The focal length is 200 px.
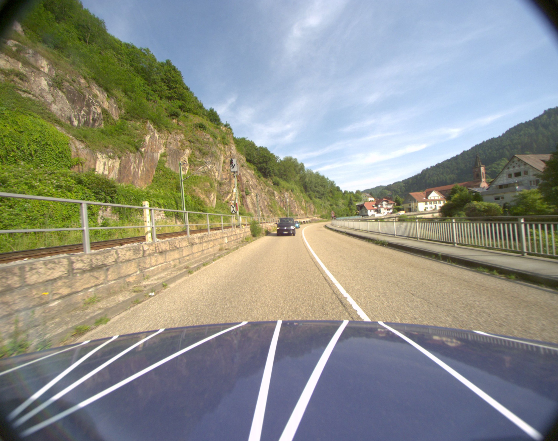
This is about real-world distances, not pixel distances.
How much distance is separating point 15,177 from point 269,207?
184 feet

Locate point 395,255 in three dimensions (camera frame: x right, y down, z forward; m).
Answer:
(5.17, 1.48, 8.79)

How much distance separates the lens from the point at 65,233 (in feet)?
35.7

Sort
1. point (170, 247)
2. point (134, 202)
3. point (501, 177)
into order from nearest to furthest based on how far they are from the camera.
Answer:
1. point (170, 247)
2. point (134, 202)
3. point (501, 177)

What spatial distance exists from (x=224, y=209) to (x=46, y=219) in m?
27.9

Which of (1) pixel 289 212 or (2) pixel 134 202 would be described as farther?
(1) pixel 289 212

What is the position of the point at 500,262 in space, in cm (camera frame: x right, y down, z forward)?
(670, 119, 595)

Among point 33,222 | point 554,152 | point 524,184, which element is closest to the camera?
point 33,222

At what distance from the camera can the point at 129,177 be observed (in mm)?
24317

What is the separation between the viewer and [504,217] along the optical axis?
39629 mm

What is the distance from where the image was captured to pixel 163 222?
19.0 metres

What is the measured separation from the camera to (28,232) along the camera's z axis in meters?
8.82

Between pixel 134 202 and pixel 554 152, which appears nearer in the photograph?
pixel 134 202

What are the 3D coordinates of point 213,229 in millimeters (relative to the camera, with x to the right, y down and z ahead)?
(-7249, 779, 21320)

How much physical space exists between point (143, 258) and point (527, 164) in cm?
7360

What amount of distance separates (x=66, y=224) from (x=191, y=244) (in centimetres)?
971

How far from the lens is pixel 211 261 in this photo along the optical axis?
8136mm

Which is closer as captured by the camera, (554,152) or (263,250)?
(263,250)

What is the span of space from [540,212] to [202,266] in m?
51.4

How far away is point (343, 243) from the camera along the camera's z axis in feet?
44.0

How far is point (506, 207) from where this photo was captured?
43.3 metres

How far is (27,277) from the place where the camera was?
285cm

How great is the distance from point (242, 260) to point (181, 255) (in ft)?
8.72
